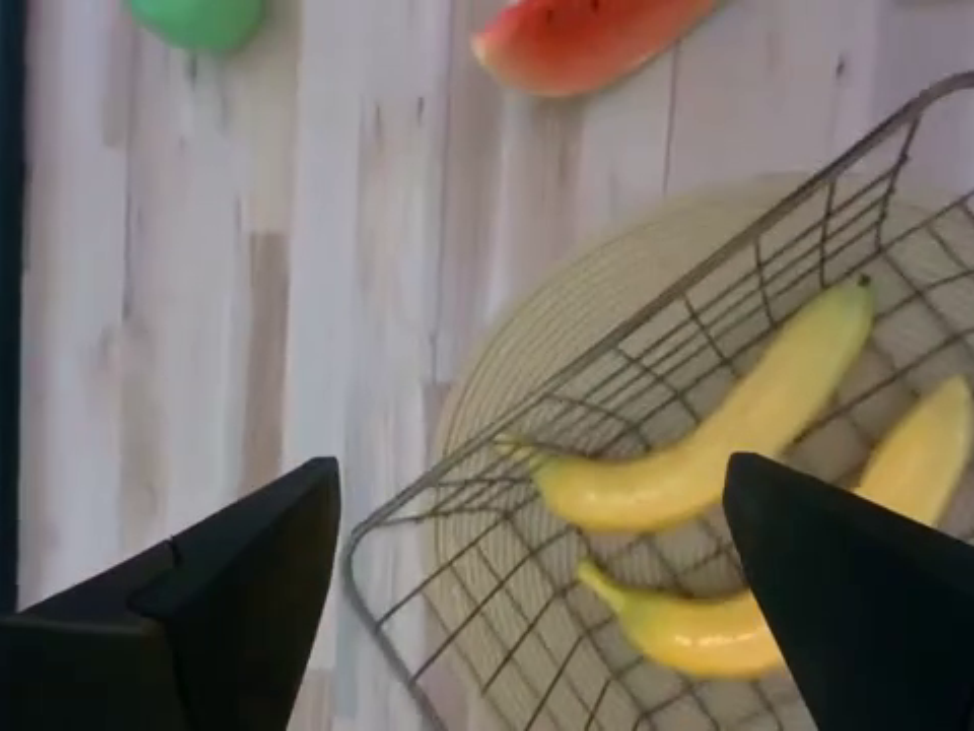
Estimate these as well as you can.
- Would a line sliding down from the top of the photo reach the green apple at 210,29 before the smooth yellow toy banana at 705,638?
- Yes.
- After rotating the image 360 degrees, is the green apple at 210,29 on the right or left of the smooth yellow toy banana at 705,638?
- Left.
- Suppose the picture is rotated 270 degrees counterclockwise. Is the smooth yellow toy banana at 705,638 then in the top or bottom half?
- Bottom.
